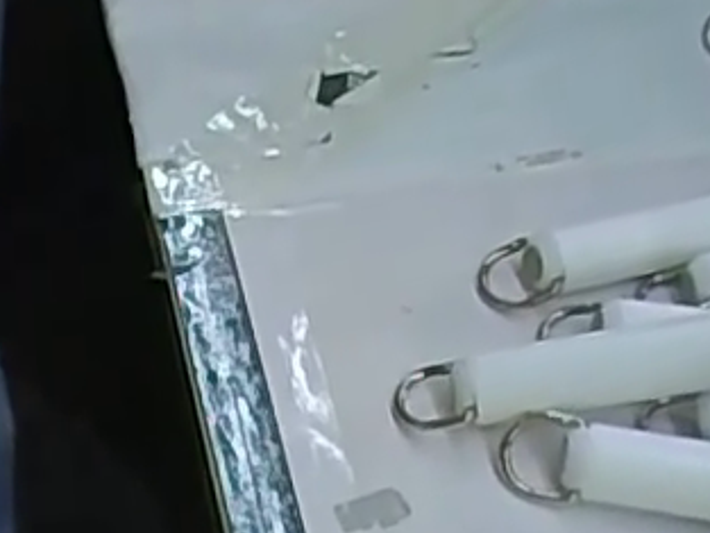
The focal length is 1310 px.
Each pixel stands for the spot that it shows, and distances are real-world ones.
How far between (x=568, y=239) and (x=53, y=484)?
0.392 m

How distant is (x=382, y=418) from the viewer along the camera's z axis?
17.39 inches

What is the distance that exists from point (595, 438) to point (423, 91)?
206mm

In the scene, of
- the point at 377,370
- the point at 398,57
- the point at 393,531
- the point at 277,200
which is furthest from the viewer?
the point at 398,57

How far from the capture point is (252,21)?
1.913 feet

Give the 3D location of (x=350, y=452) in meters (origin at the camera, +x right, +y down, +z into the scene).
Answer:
(-0.002, 0.062, 0.431)

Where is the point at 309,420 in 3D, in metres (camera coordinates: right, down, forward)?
(-0.015, 0.052, 0.436)

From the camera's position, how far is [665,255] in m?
0.499

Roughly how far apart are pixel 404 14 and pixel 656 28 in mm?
125

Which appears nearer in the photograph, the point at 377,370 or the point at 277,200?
the point at 377,370

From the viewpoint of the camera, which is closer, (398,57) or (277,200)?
(277,200)

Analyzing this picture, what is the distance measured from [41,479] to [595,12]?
40.3 cm

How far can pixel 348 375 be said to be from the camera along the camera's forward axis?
1.497 ft

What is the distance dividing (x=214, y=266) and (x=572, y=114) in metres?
0.184

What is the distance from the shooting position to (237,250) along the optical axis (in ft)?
1.626

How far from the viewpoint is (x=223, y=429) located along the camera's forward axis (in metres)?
0.434

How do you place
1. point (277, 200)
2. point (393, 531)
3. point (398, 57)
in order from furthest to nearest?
1. point (398, 57)
2. point (277, 200)
3. point (393, 531)

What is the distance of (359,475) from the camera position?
425mm

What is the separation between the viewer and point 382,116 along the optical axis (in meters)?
0.560

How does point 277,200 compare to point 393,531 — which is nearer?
point 393,531

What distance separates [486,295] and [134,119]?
0.523 ft

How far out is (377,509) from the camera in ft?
1.367

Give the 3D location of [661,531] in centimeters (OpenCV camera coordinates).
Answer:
(9.8, 8.5, 42.0)
